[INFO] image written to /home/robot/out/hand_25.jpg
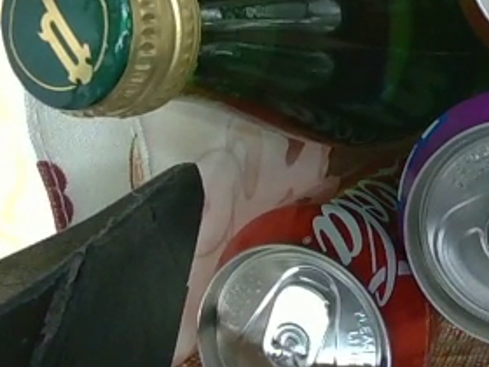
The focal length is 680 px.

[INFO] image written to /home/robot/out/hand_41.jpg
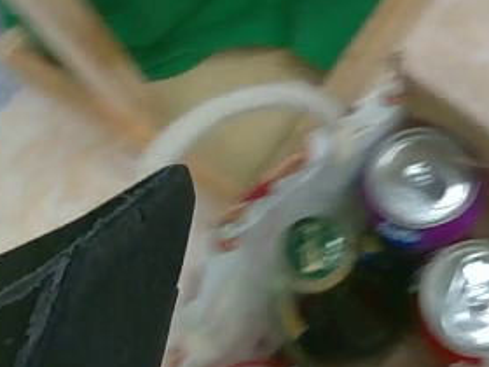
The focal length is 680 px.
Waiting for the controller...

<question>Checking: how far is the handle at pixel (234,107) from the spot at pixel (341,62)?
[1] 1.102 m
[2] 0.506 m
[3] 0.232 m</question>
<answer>3</answer>
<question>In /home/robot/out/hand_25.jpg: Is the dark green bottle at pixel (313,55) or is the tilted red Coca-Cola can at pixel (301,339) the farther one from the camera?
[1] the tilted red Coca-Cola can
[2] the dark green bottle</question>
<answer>1</answer>
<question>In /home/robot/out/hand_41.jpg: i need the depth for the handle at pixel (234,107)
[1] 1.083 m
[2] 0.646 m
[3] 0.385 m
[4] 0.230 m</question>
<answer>4</answer>
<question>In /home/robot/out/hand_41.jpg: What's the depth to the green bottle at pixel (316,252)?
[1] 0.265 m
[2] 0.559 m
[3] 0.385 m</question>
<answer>1</answer>
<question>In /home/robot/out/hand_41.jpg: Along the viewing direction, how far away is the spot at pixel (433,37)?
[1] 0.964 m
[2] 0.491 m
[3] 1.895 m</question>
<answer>2</answer>
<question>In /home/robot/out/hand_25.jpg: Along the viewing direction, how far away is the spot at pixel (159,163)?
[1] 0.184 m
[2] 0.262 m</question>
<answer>1</answer>
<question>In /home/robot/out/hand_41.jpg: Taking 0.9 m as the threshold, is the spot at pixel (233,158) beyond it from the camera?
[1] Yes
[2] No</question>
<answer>2</answer>
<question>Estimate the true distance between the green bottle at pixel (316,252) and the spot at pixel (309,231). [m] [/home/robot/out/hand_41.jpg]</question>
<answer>0.009 m</answer>
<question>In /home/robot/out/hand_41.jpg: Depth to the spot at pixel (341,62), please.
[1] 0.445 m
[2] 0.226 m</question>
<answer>1</answer>
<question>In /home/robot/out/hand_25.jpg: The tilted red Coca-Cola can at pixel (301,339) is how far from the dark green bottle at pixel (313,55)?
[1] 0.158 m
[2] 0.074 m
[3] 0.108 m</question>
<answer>2</answer>
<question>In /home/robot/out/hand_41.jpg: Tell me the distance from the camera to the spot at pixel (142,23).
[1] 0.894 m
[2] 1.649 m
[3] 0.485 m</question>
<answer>3</answer>
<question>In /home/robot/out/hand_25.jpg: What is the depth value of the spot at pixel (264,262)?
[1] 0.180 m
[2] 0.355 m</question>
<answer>1</answer>
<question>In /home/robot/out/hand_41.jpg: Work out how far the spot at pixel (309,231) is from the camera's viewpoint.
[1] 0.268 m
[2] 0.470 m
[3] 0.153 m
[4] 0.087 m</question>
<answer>1</answer>
